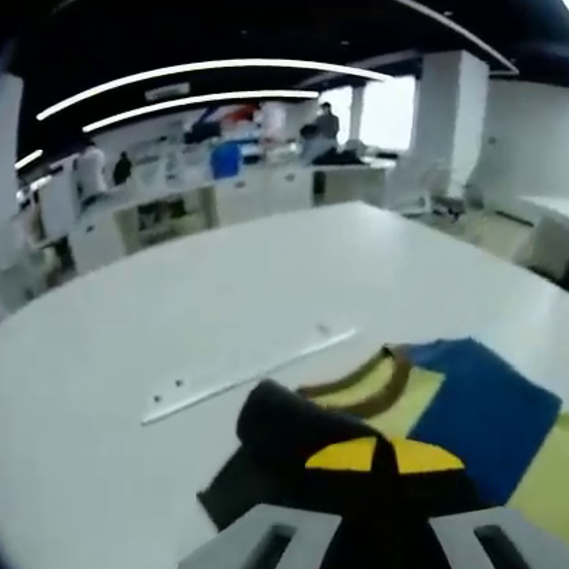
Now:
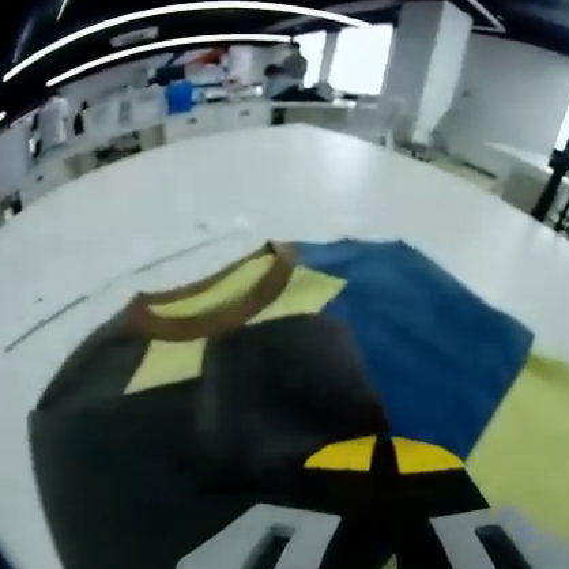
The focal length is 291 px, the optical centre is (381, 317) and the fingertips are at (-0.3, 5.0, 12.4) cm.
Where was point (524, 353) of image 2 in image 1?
[555, 415]
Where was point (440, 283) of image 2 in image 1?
[499, 369]
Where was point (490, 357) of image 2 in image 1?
[531, 420]
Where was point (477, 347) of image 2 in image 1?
[522, 414]
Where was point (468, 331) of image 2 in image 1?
[520, 404]
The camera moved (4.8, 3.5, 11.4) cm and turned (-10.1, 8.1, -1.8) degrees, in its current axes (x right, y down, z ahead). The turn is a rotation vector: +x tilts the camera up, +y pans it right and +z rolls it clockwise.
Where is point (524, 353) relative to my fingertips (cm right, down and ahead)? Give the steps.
Same point in image 1: (555, 415)
Lens distortion: too large to triangulate
Depth by eye ≈ 18.0 cm
Right of the camera ≈ 9.8 cm
Down from the camera ≈ 2.4 cm
Offset = (right, down, depth) - fingertips = (9.8, 2.4, 18.0) - (-0.3, 5.0, 12.4) = (10.1, -2.6, 5.6) cm
If I closed now, would that point be between the fingertips? no
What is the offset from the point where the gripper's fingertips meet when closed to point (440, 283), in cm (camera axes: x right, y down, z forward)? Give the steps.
Same point in image 1: (499, 369)
Lens distortion: too large to triangulate
Depth by eye ≈ 21.8 cm
Right of the camera = (x - centre x) · depth / focal length = (440 - 381) · 21.8 / 291 = 4.4 cm
Down from the camera = (y - centre y) · depth / focal length = (283 - 317) · 21.8 / 291 = -2.5 cm
Offset = (right, down, depth) - fingertips = (4.4, -2.5, 21.8) - (-0.3, 5.0, 12.4) = (4.7, -7.5, 9.4) cm
If I closed now, would that point be between the fingertips? no
